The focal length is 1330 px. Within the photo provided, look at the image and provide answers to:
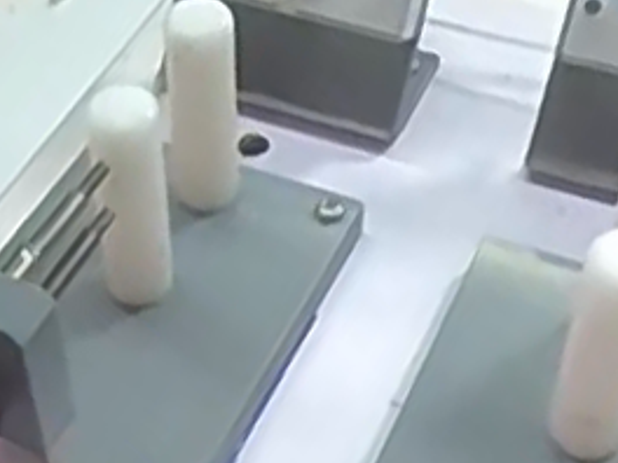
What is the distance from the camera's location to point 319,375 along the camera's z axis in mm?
290

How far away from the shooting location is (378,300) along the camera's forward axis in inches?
11.93

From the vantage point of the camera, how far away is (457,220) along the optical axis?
322 millimetres

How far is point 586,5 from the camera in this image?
306 millimetres

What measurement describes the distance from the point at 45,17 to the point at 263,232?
0.720 feet

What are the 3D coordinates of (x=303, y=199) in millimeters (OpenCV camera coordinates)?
(-1, -7, 310)

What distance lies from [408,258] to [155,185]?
72mm

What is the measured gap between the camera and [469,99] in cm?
35.4

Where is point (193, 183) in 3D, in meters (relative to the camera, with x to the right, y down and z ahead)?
(-0.026, -0.011, 0.300)

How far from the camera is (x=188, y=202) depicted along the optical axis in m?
0.303

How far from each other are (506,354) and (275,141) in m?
0.092

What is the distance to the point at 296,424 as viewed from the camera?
11.05 inches

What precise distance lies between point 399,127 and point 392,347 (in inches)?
2.70

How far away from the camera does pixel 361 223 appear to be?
12.33 inches

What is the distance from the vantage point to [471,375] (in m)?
0.275

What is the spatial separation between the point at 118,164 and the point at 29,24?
0.817ft

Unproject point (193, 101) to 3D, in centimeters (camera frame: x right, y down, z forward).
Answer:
(-2.5, -2.8, 28.5)
